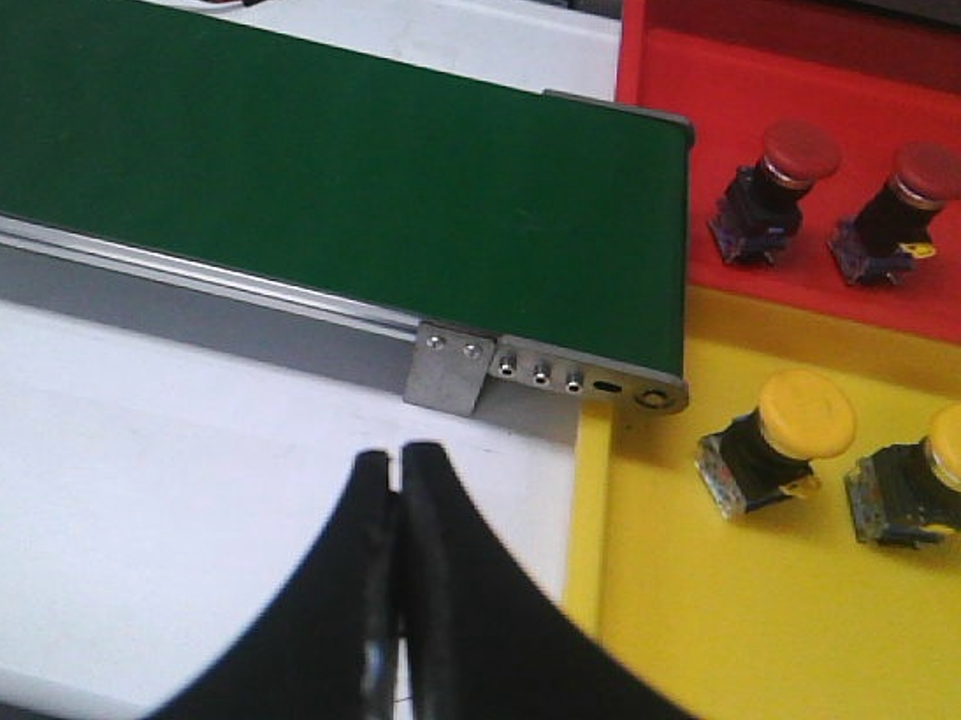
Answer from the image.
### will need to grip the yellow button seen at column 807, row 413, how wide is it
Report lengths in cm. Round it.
about 4 centimeters

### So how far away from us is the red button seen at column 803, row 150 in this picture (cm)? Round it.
about 42 centimeters

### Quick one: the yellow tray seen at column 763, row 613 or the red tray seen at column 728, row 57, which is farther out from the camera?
the red tray

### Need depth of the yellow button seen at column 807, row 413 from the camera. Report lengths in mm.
about 337 millimeters

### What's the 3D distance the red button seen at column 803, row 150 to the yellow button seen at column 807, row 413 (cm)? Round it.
about 15 centimeters

